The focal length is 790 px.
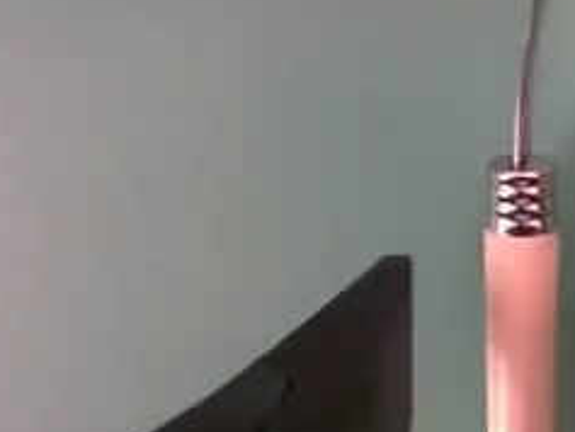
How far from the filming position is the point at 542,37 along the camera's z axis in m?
0.099

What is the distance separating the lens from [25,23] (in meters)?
0.119

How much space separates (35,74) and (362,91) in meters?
0.048

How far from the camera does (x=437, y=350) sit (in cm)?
11.3

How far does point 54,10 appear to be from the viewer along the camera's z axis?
0.117 meters

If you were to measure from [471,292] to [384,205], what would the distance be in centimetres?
1.7

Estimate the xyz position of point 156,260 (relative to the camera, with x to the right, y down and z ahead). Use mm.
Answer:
(-18, 6, 122)

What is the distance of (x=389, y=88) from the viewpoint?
0.349 feet

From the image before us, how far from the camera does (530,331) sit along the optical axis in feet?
0.316

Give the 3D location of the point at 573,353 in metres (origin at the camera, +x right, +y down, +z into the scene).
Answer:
(0.040, 0.019, 0.107)

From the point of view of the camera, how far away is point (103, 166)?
0.121 metres

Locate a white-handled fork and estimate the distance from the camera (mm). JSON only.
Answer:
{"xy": [515, 343], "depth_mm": 97}

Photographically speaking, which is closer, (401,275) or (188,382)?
(401,275)

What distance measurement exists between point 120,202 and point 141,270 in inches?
0.41

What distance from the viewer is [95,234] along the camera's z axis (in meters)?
0.123

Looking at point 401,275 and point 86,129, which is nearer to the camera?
point 401,275

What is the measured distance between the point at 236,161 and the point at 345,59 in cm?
2.2
